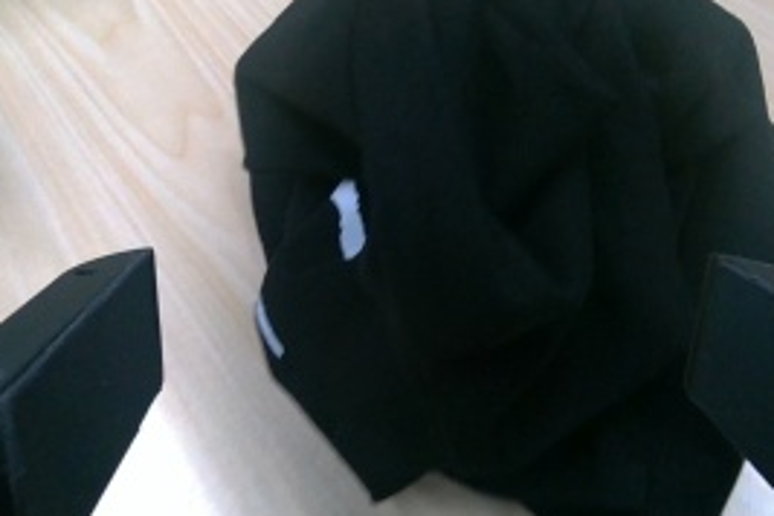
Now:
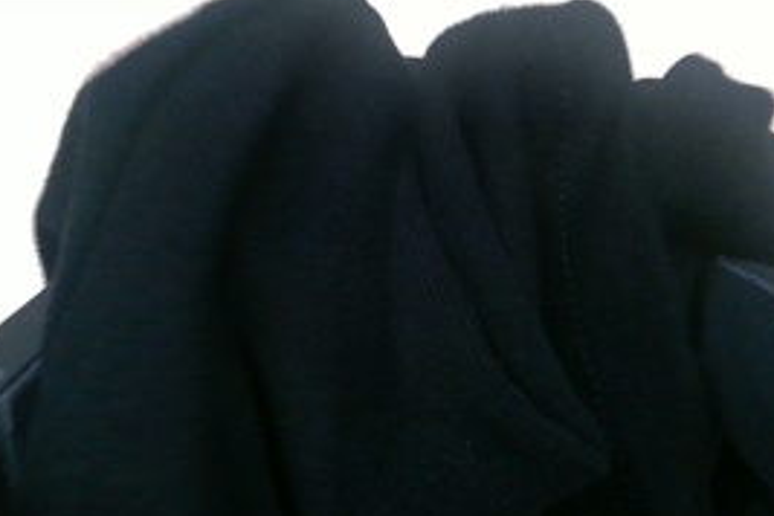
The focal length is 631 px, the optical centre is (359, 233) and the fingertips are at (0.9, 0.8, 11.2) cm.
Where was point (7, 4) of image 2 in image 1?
[128, 4]
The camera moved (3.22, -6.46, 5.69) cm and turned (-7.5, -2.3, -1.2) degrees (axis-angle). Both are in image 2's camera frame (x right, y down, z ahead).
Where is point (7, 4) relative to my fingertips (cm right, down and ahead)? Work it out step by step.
Match in image 1: (128, 4)
Lens distortion: small
Corrected for the turn = (128, 4) rotated by (7.5, 2.3, 1.2) degrees = (150, -96)
Disparity in x = 150 − 7 = 143 px
Pixels from centre = 150 − 359 = -209 px
Depth = (focal length × move right − pixels from centre × move ahead) / disparity = (631 × 3.22 − (-209) × 5.69) / 143 = (2031.82 − (-1189.21)) / 143 = 3221.03 / 143 = 22.5 cm
Right of the camera ≈ -12.7 cm
Down from the camera ≈ -8.3 cm
From the fingertips = (right, down, depth) − fingertips = (-12.7, -8.3, 22.5) − (0.9, 0.8, 11.2) = (-13.6, -9.1, 11.3) cm
Is that point where the fingertips would close? no
